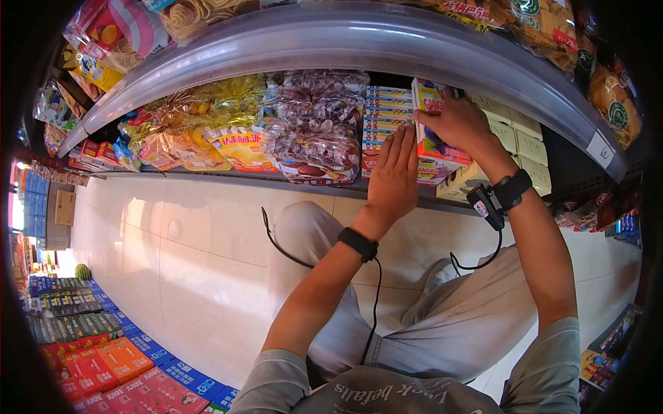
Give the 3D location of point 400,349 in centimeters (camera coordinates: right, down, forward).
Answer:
(12.0, 24.5, 31.0)

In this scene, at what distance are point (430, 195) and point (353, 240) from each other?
0.926 feet

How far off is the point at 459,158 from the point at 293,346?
376 mm

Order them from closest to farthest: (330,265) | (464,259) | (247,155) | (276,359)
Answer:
(276,359) → (330,265) → (247,155) → (464,259)

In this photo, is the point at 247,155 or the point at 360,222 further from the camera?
the point at 247,155

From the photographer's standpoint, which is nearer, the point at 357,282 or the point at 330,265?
the point at 330,265

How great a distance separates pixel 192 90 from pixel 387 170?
0.443 meters

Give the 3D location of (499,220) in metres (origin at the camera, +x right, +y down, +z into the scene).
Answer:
(0.229, 0.010, 0.228)

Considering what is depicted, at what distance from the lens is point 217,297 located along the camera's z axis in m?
0.706

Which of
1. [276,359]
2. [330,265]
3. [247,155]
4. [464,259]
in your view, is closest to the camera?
[276,359]

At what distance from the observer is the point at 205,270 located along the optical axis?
720 mm

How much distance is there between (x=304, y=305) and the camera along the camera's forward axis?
0.883 ft

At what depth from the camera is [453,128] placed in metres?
0.237

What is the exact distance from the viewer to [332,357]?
31.0cm

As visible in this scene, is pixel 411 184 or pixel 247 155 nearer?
pixel 411 184

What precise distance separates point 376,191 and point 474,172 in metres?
0.178

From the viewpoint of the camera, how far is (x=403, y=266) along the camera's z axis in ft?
2.142

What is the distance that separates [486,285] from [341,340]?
0.258m

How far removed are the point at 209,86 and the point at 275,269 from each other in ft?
1.249

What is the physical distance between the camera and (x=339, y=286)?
0.292 m

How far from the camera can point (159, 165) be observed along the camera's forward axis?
1.736 ft

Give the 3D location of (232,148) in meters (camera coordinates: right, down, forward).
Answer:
(-0.221, -0.141, 0.417)

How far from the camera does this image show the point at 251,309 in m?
0.688
